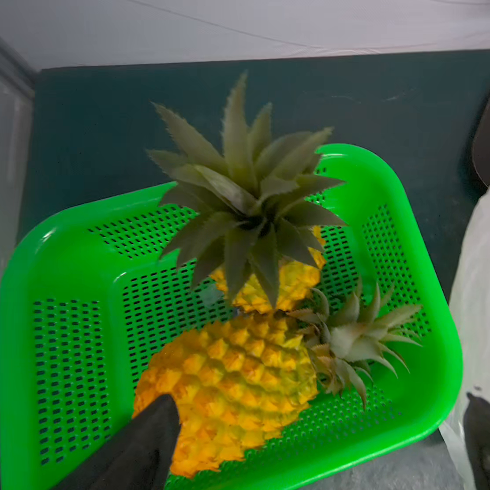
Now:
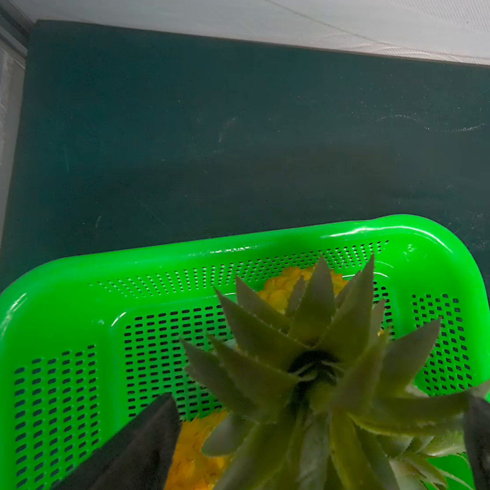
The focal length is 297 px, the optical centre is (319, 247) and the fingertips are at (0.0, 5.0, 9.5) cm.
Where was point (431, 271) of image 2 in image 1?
[365, 192]
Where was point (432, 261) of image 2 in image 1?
[363, 182]
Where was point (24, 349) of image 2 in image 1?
[41, 288]
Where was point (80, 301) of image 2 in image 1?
[83, 248]
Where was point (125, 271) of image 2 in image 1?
[119, 215]
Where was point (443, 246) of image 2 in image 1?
[366, 164]
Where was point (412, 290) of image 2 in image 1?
[361, 221]
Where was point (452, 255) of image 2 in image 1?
[373, 167]
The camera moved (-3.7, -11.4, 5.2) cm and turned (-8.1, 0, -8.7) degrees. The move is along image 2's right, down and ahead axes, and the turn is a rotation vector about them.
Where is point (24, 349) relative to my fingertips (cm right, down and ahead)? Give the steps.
In image 1: (41, 288)
Lens distortion: small
Corrected for the turn = (41, 288) rotated by (8.1, 0, 8.7) degrees = (41, 203)
Disparity in y = 203 - 349 = -146 px
Pixels from centre = 203 - 247 = -44 px
Depth = (focal length · move down - pixels from centre · move ahead) / disparity = (297 · (-11.4) - (-44) · 5.2) / (-146) = (-3385.8 - (-228.8)) / (-146) = -3157 / (-146) = 21.6 cm
Right of the camera ≈ -21.5 cm
Down from the camera ≈ 7.0 cm
From the fingertips = (right, down, depth) - fingertips = (-21.5, 7.0, 21.6) - (0.0, 5.0, 9.5) = (-21.5, 2.0, 12.1) cm
Between the fingers? no
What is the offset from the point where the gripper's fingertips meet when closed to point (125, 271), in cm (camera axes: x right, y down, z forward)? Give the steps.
In image 1: (119, 215)
Lens distortion: small
Corrected for the turn = (119, 215) rotated by (8.1, 0, 8.7) degrees = (123, 140)
Disparity in y = 140 - 271 = -131 px
Pixels from centre = 140 - 247 = -107 px
Depth = (focal length · move down - pixels from centre · move ahead) / disparity = (297 · (-11.4) - (-107) · 5.2) / (-131) = (-3385.8 - (-556.4)) / (-131) = -2829.4 / (-131) = 21.6 cm
Right of the camera = (x - centre x) · depth / focal length = (125 - 319) · 21.6 / 297 = -14.1 cm
Down from the camera = (y - centre y) · depth / focal length = (271 - 247) · 21.6 / 297 = 1.7 cm
From the fingertips = (right, down, depth) - fingertips = (-14.1, 1.7, 21.6) - (0.0, 5.0, 9.5) = (-14.1, -3.3, 12.1) cm
Between the fingers? no
